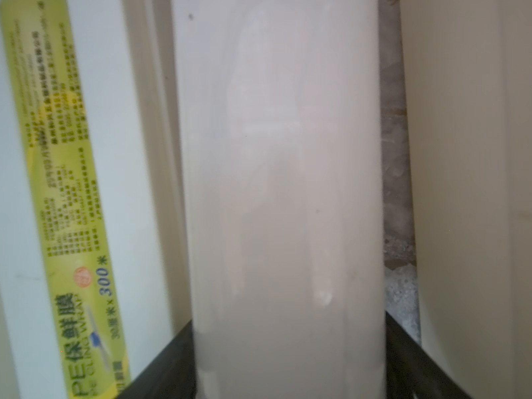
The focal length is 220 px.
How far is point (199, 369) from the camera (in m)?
0.066
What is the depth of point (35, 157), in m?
0.084
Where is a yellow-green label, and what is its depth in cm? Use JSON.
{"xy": [36, 25], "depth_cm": 8.1}
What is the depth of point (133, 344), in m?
0.086
